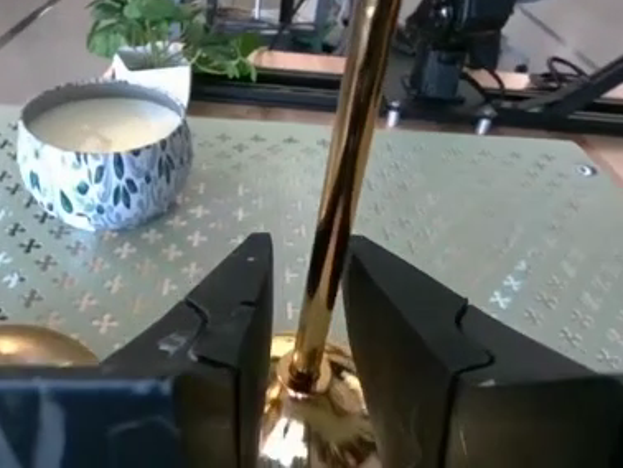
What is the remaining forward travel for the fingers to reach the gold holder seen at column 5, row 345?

around 9 mm

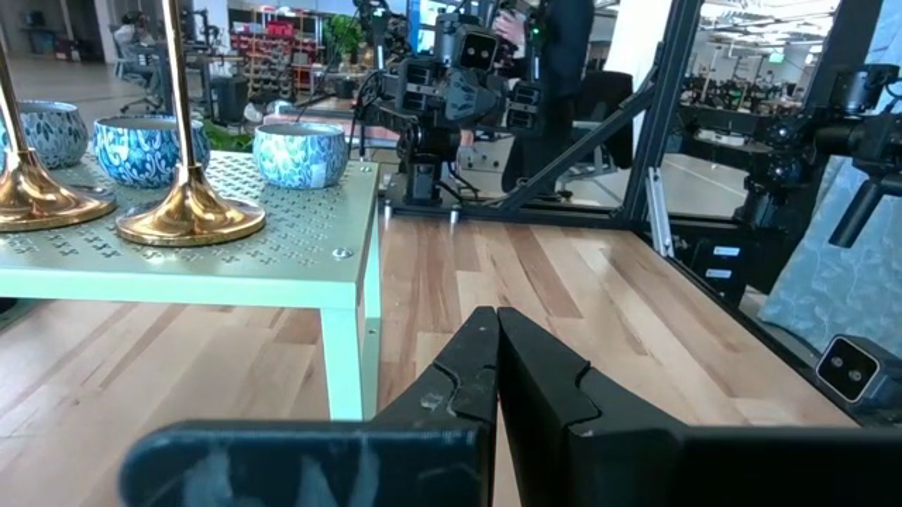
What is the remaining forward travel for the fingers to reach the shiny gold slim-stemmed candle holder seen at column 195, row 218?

around 101 mm

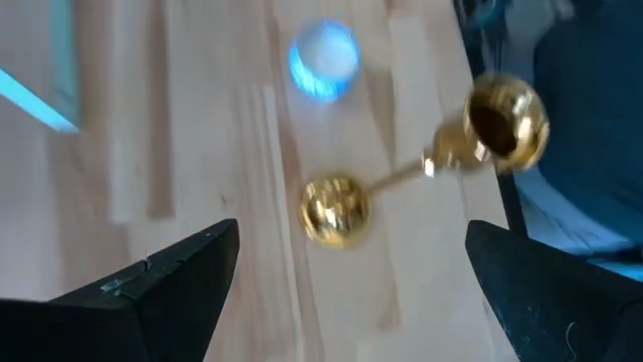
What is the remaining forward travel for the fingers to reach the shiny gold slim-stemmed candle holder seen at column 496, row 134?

around 18 mm

